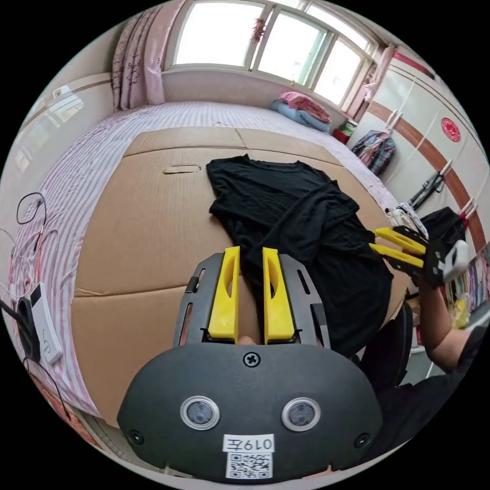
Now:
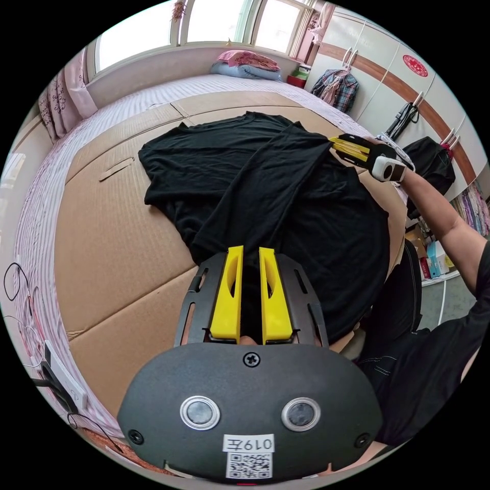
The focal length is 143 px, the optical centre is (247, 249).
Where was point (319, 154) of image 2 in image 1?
[346, 213]
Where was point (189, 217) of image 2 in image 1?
[245, 236]
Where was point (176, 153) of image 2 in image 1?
[240, 180]
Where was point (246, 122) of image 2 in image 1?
[296, 170]
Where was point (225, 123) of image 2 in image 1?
[280, 166]
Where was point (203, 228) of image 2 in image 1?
[254, 249]
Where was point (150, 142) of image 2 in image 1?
[218, 160]
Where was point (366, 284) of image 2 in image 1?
[363, 327]
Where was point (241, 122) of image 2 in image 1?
[292, 170]
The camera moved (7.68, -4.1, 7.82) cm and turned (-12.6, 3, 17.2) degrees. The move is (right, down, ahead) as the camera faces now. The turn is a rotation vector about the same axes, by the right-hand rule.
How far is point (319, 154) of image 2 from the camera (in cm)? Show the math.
In image 1: (346, 213)
Lens distortion: too large to triangulate
Depth by eye ~ 43.2 cm
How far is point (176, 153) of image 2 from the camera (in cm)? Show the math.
In image 1: (240, 180)
Lens distortion: too large to triangulate
Depth by eye ~ 36.2 cm
